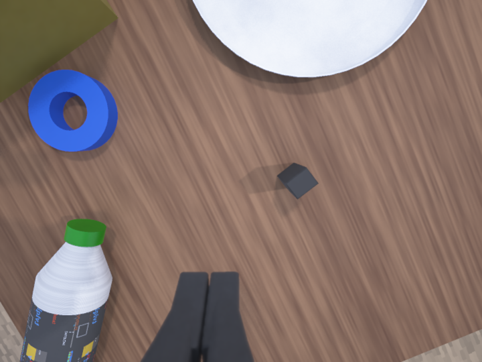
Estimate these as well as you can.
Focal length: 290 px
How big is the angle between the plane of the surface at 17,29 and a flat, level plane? 90°.
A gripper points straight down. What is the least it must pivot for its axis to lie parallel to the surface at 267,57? 65°.
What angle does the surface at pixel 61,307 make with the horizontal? 13°.
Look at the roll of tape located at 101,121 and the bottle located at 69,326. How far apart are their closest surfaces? 0.06 m.
